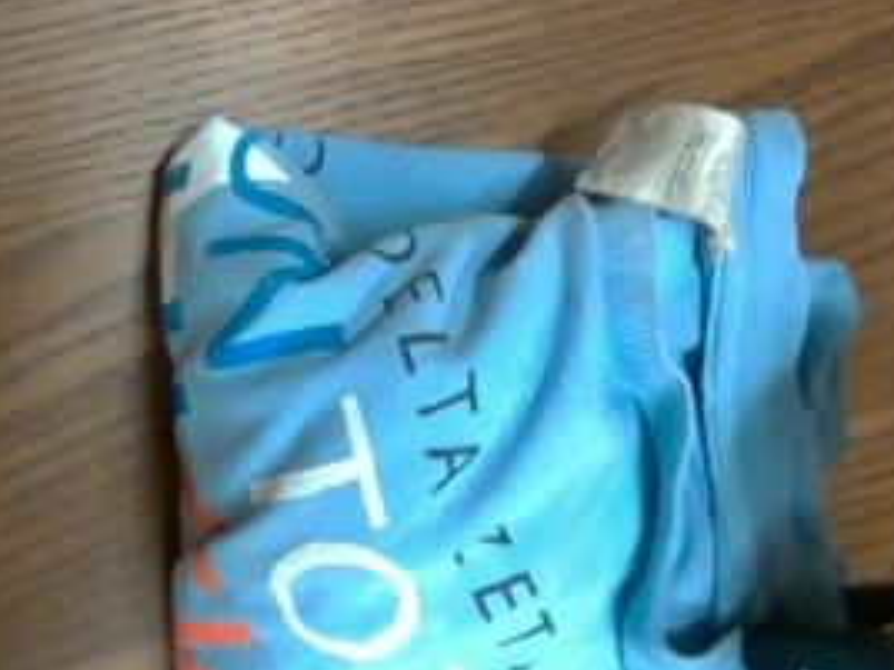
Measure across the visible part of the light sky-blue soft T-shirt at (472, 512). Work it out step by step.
Physical span ≈ 16.5 cm
Opposite edges: (186, 525), (819, 498)
Span in the image = √((819 - 186)² + (525 - 498)²) = 634 px
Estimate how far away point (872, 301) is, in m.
0.35
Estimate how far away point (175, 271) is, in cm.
28.1
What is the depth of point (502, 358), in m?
0.26
